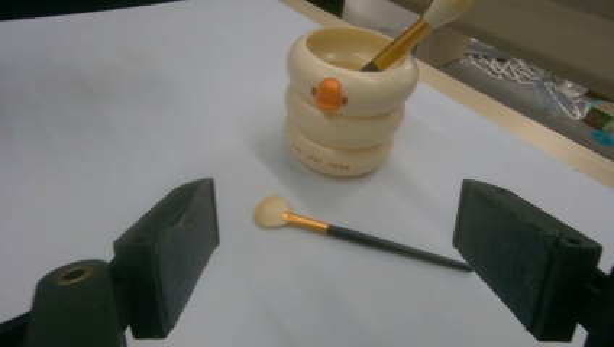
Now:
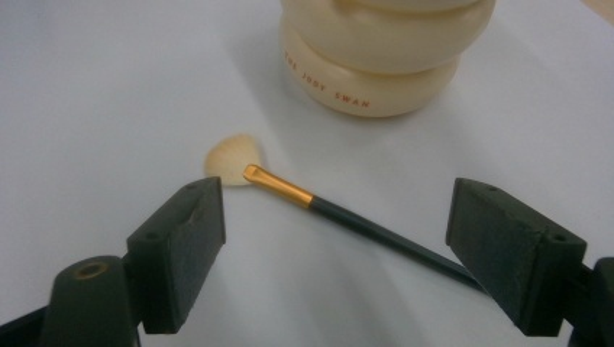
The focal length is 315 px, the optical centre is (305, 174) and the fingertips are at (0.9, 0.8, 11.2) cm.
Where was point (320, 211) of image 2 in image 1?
[337, 234]
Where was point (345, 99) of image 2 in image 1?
[334, 166]
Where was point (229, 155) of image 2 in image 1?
[270, 207]
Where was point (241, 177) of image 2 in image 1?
[280, 220]
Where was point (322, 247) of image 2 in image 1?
[341, 255]
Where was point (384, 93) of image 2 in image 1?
[356, 159]
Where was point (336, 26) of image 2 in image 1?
[327, 125]
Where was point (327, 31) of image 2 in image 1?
[322, 128]
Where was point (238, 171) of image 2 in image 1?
[277, 216]
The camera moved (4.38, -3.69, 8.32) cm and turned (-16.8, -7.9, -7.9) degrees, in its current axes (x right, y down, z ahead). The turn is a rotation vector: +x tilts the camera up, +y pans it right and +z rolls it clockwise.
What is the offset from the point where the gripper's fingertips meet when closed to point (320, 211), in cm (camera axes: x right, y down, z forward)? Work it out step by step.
Match in image 1: (337, 234)
Lens distortion: small
Without the rotation = (337, 234) rotated by (16.8, 7.9, 7.9) degrees = (379, 148)
Shift in y = 148 − 211 = -63 px
Pixels from centre = 148 − 174 = -26 px
Depth = (focal length × move down − pixels from centre × move ahead) / shift = (315 × (-3.69) − (-26) × 8.32) / (-63) = (-1162.35 − (-216.32)) / (-63) = -946.03 / (-63) = 15.0 cm
Right of the camera = (x − centre x) × depth / focal length = (320 − 305) × 15.0 / 315 = 0.7 cm
Down from the camera = (y − centre y) × depth / focal length = (211 − 174) × 15.0 / 315 = 1.8 cm
From the fingertips = (right, down, depth) − fingertips = (0.7, 1.8, 15.0) − (0.9, 0.8, 11.2) = (-0.2, 1.0, 3.8) cm
Between the fingers? no
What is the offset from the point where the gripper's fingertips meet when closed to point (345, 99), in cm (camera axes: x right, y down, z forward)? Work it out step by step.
Match in image 1: (334, 166)
Lens distortion: small
Without the rotation = (334, 166) rotated by (16.8, 7.9, 7.9) degrees = (389, 77)
Shift in x = 389 − 345 = 44 px
Pixels from centre = 389 − 305 = 84 px
Depth = (focal length × move right − pixels from centre × move ahead) / shift = (315 × 4.38 − 84 × 8.32) / 44 = (1379.7 − 698.88) / 44 = 680.82 / 44 = 15.5 cm
Right of the camera = (x − centre x) × depth / focal length = (345 − 305) × 15.5 / 315 = 2.0 cm
Down from the camera = (y − centre y) × depth / focal length = (99 − 174) × 15.5 / 315 = -3.7 cm
From the fingertips = (right, down, depth) − fingertips = (2.0, -3.7, 15.5) − (0.9, 0.8, 11.2) = (1.1, -4.5, 4.3) cm
Between the fingers? no
